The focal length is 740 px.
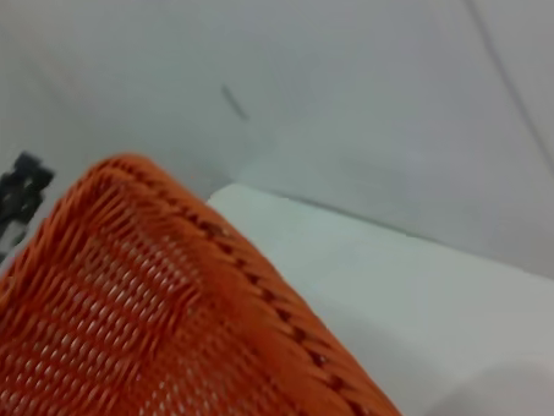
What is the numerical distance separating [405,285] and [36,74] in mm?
855

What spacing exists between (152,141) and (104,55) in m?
0.182

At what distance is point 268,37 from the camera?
0.560 metres

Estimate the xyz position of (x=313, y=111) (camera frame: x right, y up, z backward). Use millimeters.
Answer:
(30, 79, -603)

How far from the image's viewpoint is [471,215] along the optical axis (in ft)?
1.782

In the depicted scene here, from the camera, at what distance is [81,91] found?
116.5 cm

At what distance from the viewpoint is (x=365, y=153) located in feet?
1.944

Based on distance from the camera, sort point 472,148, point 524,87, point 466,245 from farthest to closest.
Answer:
1. point 466,245
2. point 472,148
3. point 524,87

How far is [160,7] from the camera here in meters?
0.676

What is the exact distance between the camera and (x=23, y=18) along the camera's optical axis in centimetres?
109.1

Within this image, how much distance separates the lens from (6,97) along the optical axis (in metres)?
1.214

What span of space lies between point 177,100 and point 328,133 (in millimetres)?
278

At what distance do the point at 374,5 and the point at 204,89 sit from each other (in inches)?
13.32

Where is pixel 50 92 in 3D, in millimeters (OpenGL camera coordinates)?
(-388, 198, -1258)

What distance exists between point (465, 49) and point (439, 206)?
18.7 centimetres

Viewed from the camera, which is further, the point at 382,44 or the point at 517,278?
the point at 517,278

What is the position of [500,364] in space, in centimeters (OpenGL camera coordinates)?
(14.6, -10.2, -49.7)

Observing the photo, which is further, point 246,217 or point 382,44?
point 246,217

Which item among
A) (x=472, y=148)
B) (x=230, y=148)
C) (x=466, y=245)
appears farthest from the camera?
(x=230, y=148)

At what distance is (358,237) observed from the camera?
70.3 centimetres

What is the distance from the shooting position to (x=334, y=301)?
2.115 feet

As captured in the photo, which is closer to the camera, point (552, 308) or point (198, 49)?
point (552, 308)

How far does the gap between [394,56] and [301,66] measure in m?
0.116
